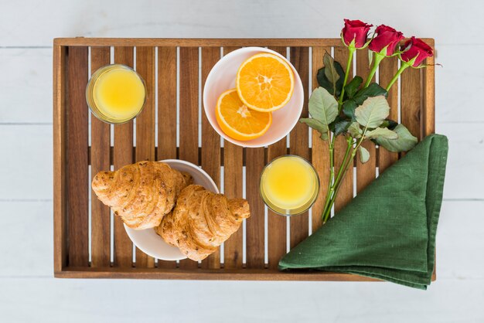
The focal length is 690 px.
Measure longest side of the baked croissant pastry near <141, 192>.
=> 11.9 cm
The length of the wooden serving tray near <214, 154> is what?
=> 52.9 cm
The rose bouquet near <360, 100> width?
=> 14.5 cm
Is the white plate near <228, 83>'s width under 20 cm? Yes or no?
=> yes
